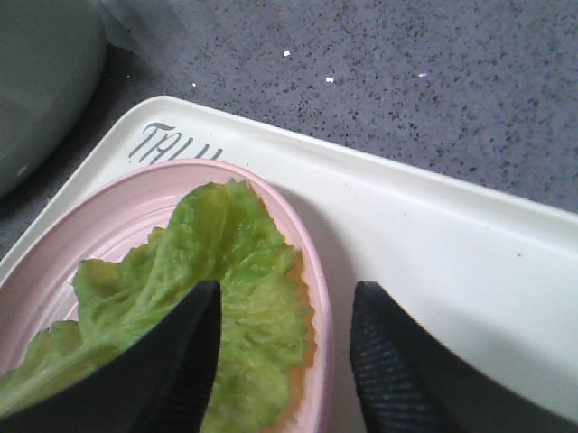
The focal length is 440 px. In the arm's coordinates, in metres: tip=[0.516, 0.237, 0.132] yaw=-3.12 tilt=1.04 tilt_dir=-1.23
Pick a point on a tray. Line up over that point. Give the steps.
Tray: at (479, 261)
Spot straight below the gripper: (349, 358)
Gap right in the image ≈ 0.049 m
Gap up in the image ≈ 0.027 m
Image right, in the arm's axes = (cos(yaw), sin(yaw)) = (cos(-3.12), sin(-3.12)) = (-1.000, -0.022)
Image up, in the arm's axes = (-sin(yaw), cos(yaw)) = (0.022, -1.000)
Move = gap right * image right + gap up * image up = 0.049 * (-1.000, -0.022) + 0.027 * (0.022, -1.000) = (-0.048, -0.028) m
Target = tip + move = (0.516, 0.237) + (-0.048, -0.028) = (0.468, 0.209) m
Length of the move = sqrt((-0.048)^2 + (-0.028)^2) = 0.056 m
Lined up before moving (within 0.02 m)? 0.056 >= 0.02, so no
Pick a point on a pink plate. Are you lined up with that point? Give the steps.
Pink plate: at (113, 221)
Spot straight below the gripper: (349, 358)
Gap right in the image ≈ -0.132 m
Gap up in the image ≈ 0.090 m
Image right, in the arm's axes = (cos(yaw), sin(yaw)) = (cos(-3.12), sin(-3.12)) = (-1.000, -0.022)
Image up, in the arm's axes = (-sin(yaw), cos(yaw)) = (0.022, -1.000)
Move = gap right * image right + gap up * image up = -0.132 * (-1.000, -0.022) + 0.090 * (0.022, -1.000) = (0.134, -0.087) m
Target = tip + move = (0.516, 0.237) + (0.134, -0.087) = (0.650, 0.150) m
Length of the move = sqrt(0.134^2 + (-0.087)^2) = 0.160 m
Lined up (within 0.02 m)? 0.160 >= 0.02, so no
